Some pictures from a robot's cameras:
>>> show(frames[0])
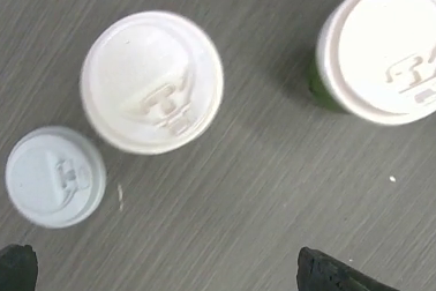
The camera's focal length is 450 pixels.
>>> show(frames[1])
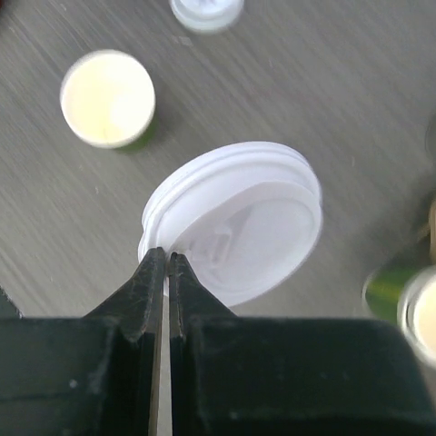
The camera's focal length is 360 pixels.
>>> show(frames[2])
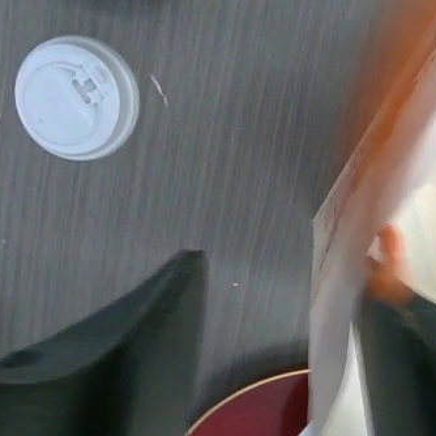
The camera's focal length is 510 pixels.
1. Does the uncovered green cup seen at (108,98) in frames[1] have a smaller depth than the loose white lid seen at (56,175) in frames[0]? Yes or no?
Yes
